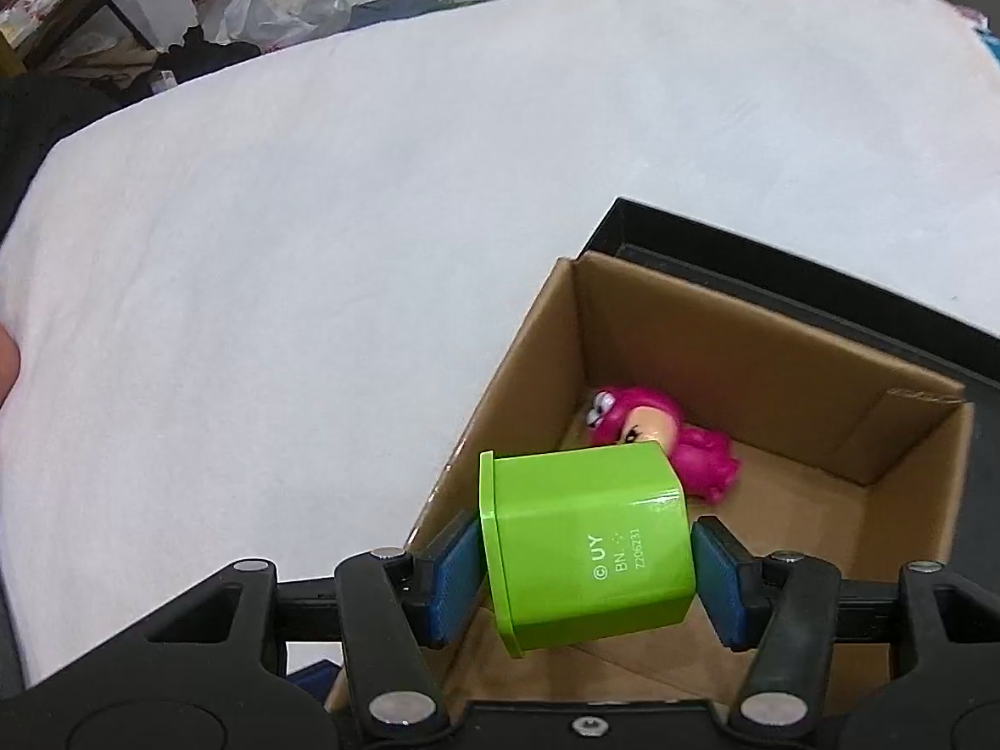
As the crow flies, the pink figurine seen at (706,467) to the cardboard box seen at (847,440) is 6 cm.
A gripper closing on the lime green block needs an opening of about 4 cm.
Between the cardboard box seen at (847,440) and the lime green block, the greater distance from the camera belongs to the cardboard box.
